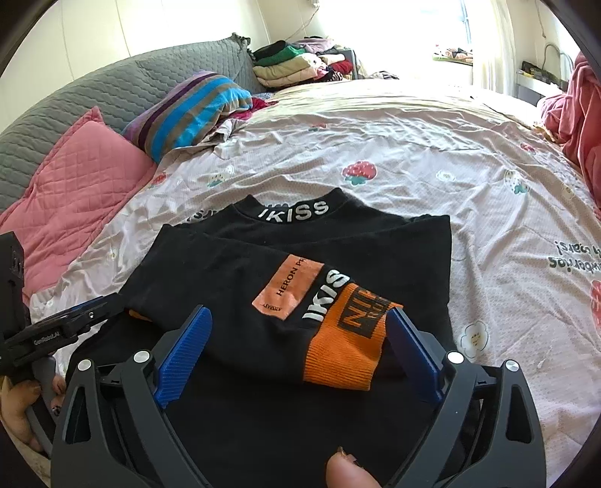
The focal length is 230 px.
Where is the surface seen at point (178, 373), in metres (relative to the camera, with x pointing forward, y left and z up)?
(0.072, 0.047, -0.050)

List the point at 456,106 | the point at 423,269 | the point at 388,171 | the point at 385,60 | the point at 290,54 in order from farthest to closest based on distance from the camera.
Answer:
1. the point at 385,60
2. the point at 290,54
3. the point at 456,106
4. the point at 388,171
5. the point at 423,269

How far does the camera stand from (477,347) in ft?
0.431

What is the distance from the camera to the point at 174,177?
1.738 feet

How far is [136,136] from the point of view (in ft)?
2.056

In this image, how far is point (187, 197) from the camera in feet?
1.432

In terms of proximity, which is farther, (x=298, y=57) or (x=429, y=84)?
(x=298, y=57)

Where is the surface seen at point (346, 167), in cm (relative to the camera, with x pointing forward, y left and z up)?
(38.3, -8.4, 13.9)

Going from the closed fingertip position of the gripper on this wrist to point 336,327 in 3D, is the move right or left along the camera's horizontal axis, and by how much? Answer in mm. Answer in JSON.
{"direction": "right", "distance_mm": 29}

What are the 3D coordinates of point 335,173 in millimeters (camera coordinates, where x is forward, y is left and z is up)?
(376, -64, 125)

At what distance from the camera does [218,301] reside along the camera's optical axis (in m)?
0.209

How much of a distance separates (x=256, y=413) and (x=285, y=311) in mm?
91

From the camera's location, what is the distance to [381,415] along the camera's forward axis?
118 mm

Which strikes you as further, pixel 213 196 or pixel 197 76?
pixel 197 76

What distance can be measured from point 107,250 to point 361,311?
500mm

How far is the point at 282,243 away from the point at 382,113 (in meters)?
0.518

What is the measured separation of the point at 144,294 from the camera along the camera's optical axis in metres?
0.224

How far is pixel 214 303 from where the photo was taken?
207mm

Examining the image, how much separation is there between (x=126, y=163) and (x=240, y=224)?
63.2cm

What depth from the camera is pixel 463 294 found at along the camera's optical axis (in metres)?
0.176

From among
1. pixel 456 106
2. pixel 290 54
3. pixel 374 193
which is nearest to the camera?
pixel 374 193

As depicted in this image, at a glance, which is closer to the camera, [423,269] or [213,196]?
[423,269]

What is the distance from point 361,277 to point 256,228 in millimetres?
150

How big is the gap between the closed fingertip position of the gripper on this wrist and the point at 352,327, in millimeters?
62

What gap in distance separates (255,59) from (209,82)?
3.532ft

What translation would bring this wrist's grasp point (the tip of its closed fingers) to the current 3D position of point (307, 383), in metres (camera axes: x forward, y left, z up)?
(0.017, -0.005, -0.063)

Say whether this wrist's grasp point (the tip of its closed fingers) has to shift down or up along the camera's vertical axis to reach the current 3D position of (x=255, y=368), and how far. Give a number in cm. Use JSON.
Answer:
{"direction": "down", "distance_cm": 5.4}
